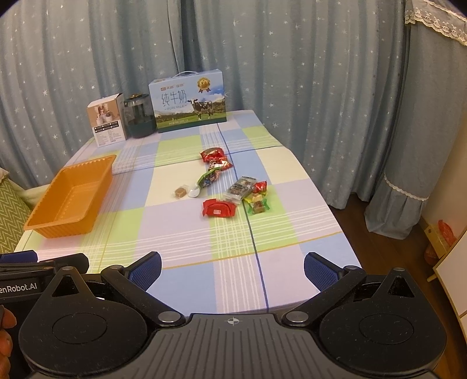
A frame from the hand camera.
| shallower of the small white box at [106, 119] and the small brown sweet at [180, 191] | the small brown sweet |
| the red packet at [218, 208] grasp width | 3.4 cm |
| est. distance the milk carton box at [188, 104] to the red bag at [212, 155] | 31.2 cm |
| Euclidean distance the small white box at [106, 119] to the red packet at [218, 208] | 63.8 cm |
